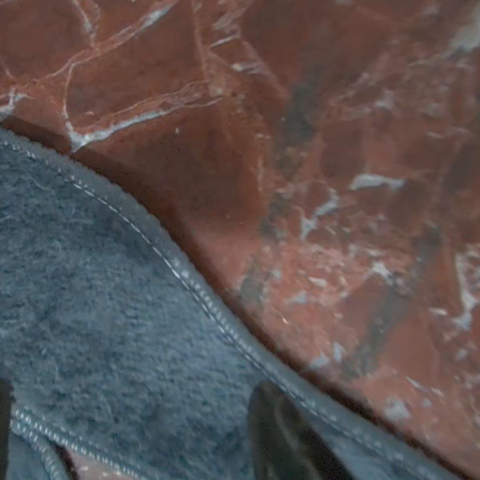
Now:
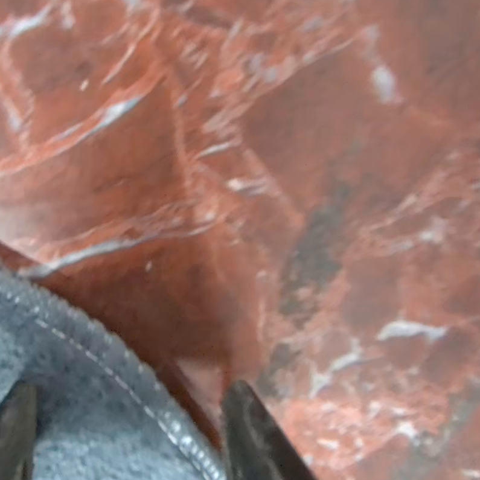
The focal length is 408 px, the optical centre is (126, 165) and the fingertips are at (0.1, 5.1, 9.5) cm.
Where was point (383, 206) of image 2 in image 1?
[345, 81]
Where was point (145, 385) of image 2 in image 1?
[152, 228]
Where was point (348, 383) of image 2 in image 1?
[329, 227]
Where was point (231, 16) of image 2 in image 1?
out of view
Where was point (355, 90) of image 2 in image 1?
out of view
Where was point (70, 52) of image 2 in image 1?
out of view
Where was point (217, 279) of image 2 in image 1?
[226, 140]
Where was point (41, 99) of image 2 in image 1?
[104, 10]
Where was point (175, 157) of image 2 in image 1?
[195, 48]
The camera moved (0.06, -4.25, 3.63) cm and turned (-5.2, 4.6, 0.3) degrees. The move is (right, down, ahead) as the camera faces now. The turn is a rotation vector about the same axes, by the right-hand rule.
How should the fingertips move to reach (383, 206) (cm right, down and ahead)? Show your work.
Match in image 1: (345, 81)
Lens distortion: small
With the camera's turn undone = (345, 81) rotated by (5.2, -4.6, -0.3) degrees = (308, 45)
Disparity in y = 45 - 206 = -161 px
Pixels from centre = 45 - 165 = -120 px
Depth = (focal length · move down - pixels from centre · move ahead) / disparity = (408 · (-4.25) - (-120) · 3.63) / (-161) = (-1734 - (-435.6)) / (-161) = -1298.4 / (-161) = 8.1 cm
Right of the camera = (x - centre x) · depth / focal length = (383 - 126) · 8.1 / 408 = 5.1 cm
Down from the camera = (y - centre y) · depth / focal length = (206 - 165) · 8.1 / 408 = 0.8 cm
From the fingertips = (right, down, depth) - fingertips = (5.1, 0.8, 8.1) - (0.1, 5.1, 9.5) = (5.0, -4.3, -1.4) cm
Between the fingers? no
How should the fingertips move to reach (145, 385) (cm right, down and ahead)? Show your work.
Match in image 1: (152, 228)
Lens distortion: small
With the camera's turn undone = (152, 228) rotated by (5.2, -4.6, -0.3) degrees = (119, 190)
Disparity in y = 190 - 385 = -195 px
Pixels from centre = 190 - 165 = 25 px
Depth = (focal length · move down - pixels from centre · move ahead) / disparity = (408 · (-4.25) - 25 · 3.63) / (-195) = (-1734 - 90.75) / (-195) = -1824.75 / (-195) = 9.4 cm
Right of the camera ≈ 0.4 cm
Down from the camera ≈ 4.7 cm
From the fingertips = (right, down, depth) - fingertips = (0.4, 4.7, 9.4) - (0.1, 5.1, 9.5) = (0.3, -0.4, -0.1) cm
Between the fingers? yes
